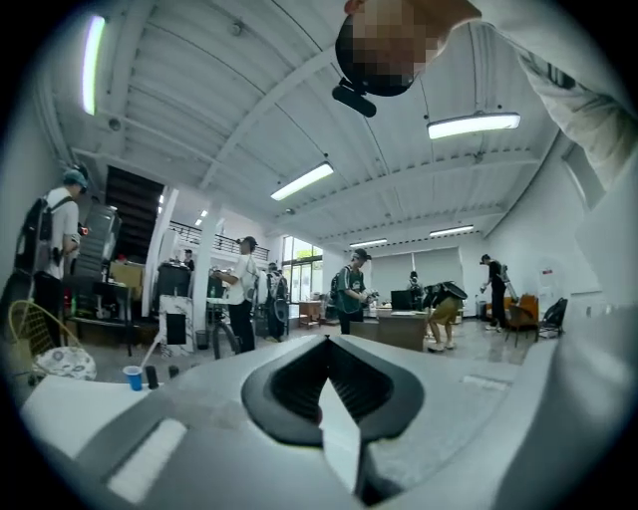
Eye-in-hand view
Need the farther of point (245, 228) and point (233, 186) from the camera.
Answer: point (245, 228)
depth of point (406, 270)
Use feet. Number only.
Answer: 14.9
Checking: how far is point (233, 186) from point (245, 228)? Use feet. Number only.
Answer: 12.5
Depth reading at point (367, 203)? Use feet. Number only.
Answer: 10.0
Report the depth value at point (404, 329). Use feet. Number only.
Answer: 4.4
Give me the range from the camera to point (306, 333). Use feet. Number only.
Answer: 11.2
